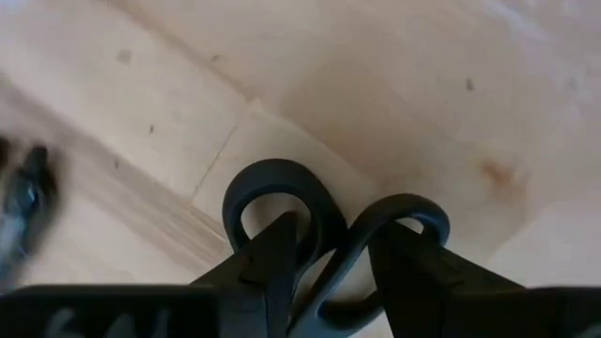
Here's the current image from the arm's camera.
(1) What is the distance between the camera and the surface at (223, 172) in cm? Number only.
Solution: 9.6
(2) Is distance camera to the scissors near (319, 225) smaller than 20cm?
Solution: Yes
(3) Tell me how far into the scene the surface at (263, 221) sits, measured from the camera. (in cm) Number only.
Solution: 10.0
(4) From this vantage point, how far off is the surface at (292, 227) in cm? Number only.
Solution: 9.1
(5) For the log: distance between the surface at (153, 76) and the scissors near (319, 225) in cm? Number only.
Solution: 6.6
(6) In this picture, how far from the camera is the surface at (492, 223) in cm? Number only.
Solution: 9.4
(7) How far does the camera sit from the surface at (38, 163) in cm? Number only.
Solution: 9.8
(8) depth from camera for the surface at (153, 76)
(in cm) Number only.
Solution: 8.8
